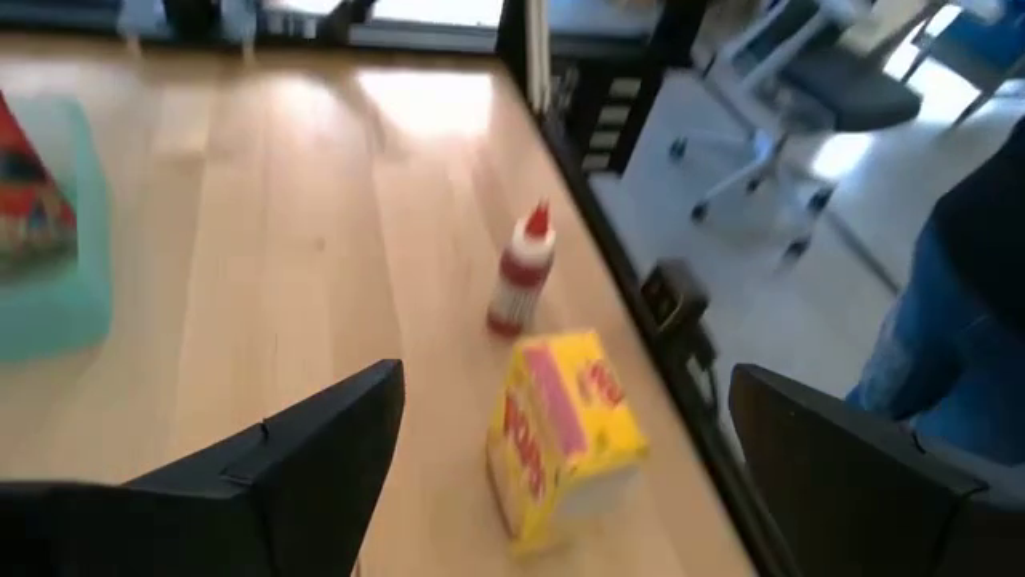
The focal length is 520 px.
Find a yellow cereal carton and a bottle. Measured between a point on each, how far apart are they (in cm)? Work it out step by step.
Yellow cereal carton: pixel (567, 443), depth ≈ 21.4 cm
Bottle: pixel (529, 254), depth ≈ 33.1 cm
Offset in the image plane ≈ 8.8 cm
Depth offset = 33.1 − 21.4 = 11.7 cm
Total distance = √(offset in the image plane² + depth offset²) = √(8.8² + 11.7²) = 14.6 cm
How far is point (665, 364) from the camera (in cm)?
40.7
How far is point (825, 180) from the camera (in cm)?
212.8
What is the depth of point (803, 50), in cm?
161.8
